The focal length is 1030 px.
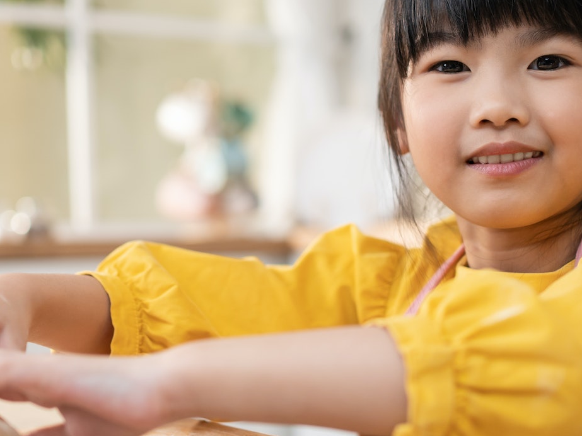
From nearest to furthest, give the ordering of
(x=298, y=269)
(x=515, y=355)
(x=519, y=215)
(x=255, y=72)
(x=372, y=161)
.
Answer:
(x=515, y=355) < (x=519, y=215) < (x=298, y=269) < (x=372, y=161) < (x=255, y=72)

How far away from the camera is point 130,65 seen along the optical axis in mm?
3135

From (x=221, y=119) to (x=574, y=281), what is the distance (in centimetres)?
246

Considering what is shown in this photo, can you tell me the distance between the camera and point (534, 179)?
0.78 m

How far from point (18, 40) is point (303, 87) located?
37.1 inches

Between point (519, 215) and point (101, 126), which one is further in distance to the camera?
point (101, 126)

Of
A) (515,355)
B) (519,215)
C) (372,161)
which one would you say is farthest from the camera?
(372,161)

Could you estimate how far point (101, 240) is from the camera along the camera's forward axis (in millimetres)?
2698

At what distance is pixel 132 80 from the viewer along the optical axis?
10.3 feet

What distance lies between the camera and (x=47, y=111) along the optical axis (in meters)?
3.00

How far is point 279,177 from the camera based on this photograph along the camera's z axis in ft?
11.3

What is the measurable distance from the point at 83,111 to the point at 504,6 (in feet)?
7.84

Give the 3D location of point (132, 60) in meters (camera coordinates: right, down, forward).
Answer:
(-0.49, -0.49, 3.14)

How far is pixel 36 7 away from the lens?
295 centimetres

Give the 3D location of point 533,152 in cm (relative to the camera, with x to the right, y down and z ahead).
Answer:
(18, -5, 78)

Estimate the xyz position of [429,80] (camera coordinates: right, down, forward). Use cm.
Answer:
(11, -11, 82)

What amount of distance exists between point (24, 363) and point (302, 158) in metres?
2.65

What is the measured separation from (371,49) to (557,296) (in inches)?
110

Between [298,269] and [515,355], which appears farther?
[298,269]

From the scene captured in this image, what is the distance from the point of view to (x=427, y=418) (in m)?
0.53

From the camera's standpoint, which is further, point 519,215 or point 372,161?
point 372,161

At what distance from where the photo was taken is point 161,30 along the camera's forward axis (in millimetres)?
3159

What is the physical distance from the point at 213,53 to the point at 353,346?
2.84 metres
